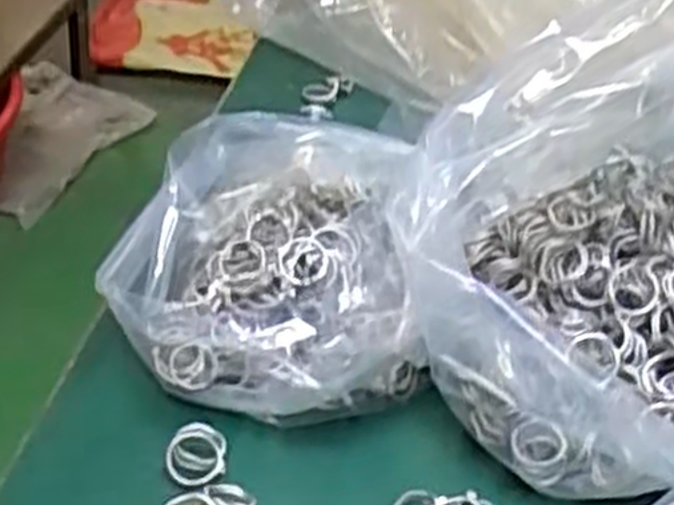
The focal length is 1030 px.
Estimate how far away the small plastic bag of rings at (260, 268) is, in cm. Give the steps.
Edge pixels: (95, 274), (404, 274)
Real size ≈ 13.4 cm
Size in the image = 404 − 95 = 309 px
Depth = focal length × real size / size in the image = 1030 × 13.4 / 309 = 44.7 cm
